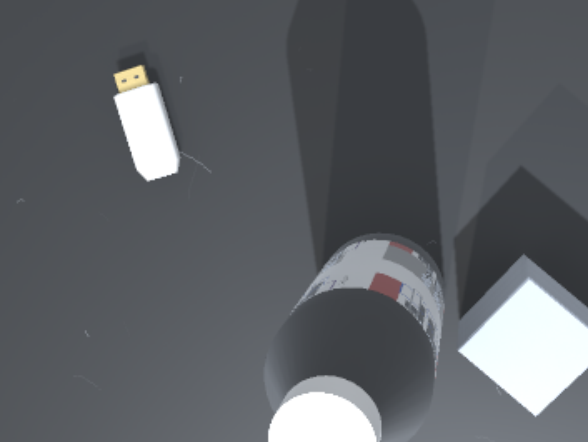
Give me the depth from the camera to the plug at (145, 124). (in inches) approx. 15.1 inches
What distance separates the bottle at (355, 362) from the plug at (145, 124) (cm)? approx. 17.8 centimetres
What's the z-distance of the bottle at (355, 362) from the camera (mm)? approx. 253 millimetres
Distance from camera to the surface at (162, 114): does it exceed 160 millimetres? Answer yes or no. yes
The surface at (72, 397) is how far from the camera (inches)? approx. 16.8 inches
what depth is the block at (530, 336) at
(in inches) approx. 13.2 inches
